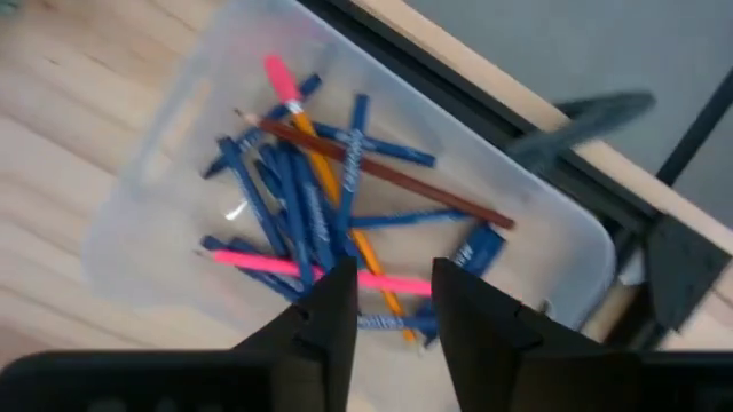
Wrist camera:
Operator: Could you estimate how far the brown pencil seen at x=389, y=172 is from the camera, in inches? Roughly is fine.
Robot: The camera is 9 inches from the brown pencil seen at x=389, y=172.
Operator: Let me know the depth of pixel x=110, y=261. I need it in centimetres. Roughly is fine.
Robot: Its depth is about 23 centimetres.
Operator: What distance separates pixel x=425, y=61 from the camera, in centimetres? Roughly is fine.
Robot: I'd estimate 21 centimetres.
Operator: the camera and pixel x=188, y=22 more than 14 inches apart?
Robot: No
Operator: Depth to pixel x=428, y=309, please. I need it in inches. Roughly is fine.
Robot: 10 inches or so.
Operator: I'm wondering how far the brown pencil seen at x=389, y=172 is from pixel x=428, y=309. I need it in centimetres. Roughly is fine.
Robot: I'd say 9 centimetres.
